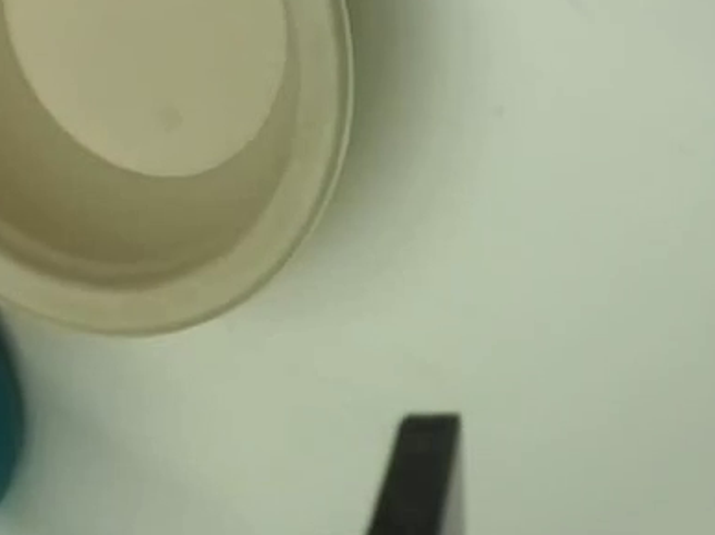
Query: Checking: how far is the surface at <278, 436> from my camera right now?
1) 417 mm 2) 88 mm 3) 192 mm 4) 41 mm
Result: 1) 417 mm
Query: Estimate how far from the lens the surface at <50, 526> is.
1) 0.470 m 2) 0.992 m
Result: 1) 0.470 m
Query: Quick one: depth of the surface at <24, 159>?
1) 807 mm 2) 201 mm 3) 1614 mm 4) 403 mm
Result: 4) 403 mm
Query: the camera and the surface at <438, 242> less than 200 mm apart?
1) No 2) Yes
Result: 1) No
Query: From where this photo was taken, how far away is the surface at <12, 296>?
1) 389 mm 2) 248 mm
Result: 1) 389 mm
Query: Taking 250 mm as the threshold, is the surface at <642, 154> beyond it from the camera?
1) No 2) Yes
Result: 2) Yes
